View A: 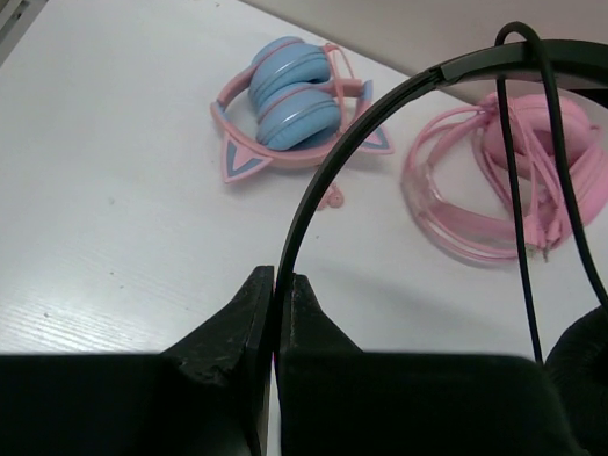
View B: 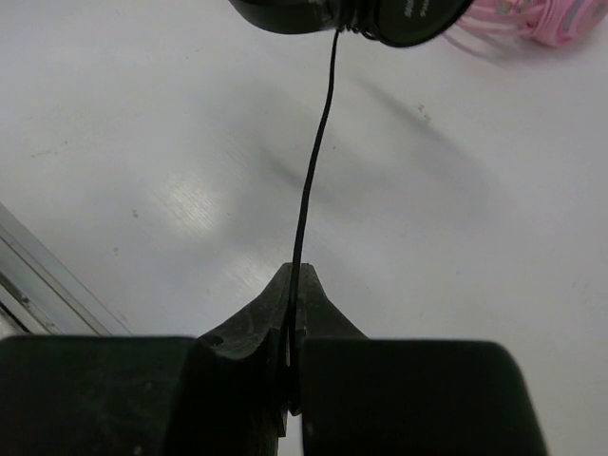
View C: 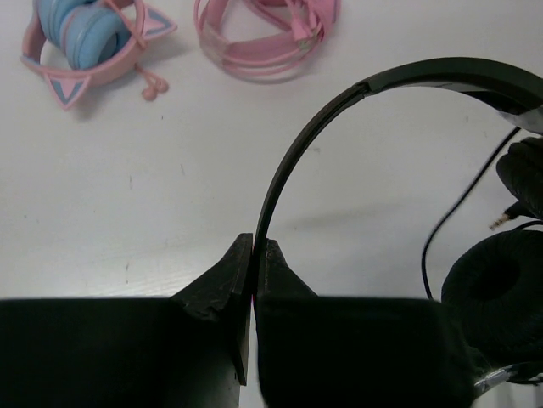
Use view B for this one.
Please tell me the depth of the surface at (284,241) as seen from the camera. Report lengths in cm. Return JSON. {"estimate_cm": 38.1}
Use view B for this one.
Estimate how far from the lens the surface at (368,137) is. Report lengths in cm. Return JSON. {"estimate_cm": 41.9}
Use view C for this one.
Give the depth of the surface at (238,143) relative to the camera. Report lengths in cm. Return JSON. {"estimate_cm": 44.5}
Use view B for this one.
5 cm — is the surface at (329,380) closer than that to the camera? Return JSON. {"estimate": true}
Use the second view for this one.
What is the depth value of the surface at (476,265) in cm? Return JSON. {"estimate_cm": 38.2}
